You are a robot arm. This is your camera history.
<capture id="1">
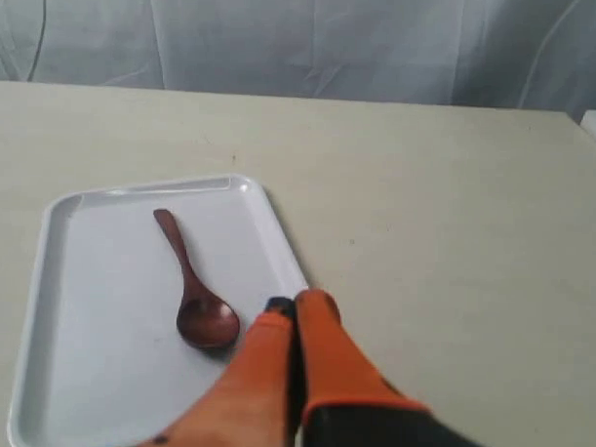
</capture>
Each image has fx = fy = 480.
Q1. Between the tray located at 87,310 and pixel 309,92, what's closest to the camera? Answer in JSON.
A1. {"value": "tray located at 87,310"}

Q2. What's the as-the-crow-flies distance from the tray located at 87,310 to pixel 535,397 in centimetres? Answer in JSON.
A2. {"value_cm": 31.3}

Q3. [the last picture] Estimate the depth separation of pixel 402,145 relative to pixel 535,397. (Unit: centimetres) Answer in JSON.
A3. {"value_cm": 26.4}

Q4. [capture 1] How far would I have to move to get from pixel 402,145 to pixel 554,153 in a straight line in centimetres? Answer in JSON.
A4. {"value_cm": 19.2}

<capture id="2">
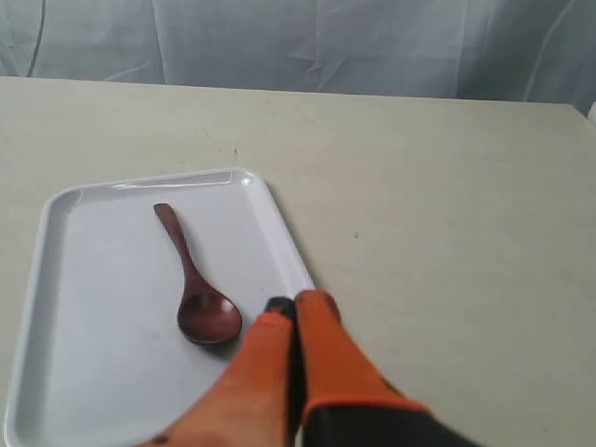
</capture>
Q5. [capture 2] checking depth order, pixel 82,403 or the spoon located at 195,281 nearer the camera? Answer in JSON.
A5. {"value": "pixel 82,403"}

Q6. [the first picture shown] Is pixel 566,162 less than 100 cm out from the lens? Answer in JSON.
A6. {"value": true}

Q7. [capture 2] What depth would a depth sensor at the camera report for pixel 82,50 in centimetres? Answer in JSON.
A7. {"value_cm": 78.6}

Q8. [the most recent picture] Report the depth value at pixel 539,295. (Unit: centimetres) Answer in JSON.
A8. {"value_cm": 39.1}

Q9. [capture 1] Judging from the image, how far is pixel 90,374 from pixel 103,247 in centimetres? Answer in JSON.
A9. {"value_cm": 12.4}

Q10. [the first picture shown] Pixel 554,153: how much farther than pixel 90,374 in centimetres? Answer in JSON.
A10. {"value_cm": 29.4}

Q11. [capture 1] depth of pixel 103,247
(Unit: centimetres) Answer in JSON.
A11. {"value_cm": 40.5}

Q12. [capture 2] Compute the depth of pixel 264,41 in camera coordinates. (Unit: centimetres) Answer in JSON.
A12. {"value_cm": 75.9}

